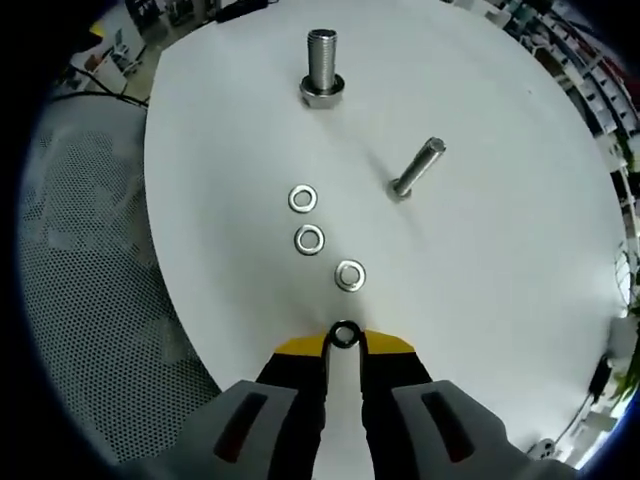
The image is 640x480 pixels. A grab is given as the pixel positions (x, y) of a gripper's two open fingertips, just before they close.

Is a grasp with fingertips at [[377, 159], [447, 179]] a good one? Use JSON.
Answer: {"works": true}

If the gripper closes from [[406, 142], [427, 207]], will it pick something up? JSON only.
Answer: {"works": true}

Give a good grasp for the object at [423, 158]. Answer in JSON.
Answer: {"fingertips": [[372, 159], [451, 186]]}

